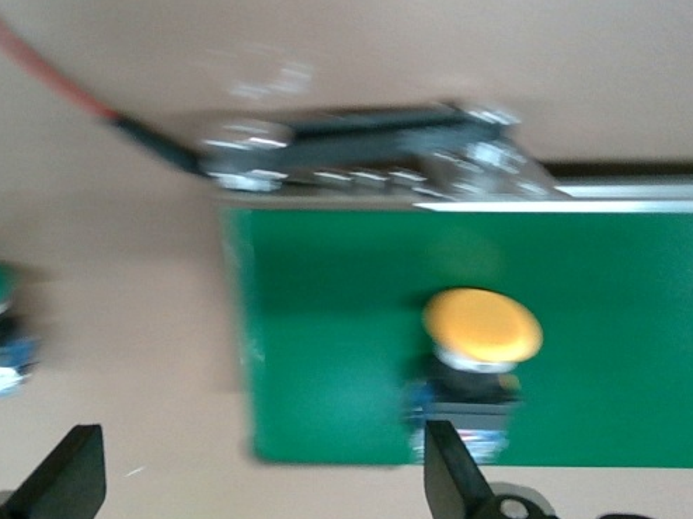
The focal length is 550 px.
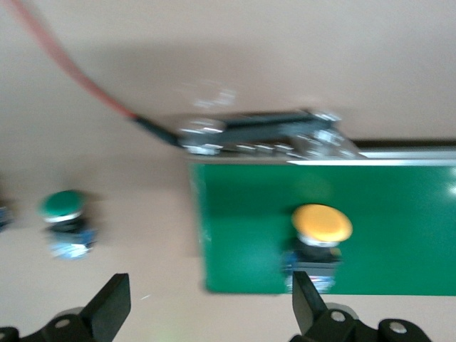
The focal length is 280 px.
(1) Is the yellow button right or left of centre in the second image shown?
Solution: Right.
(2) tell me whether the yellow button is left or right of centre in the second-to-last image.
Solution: Right.
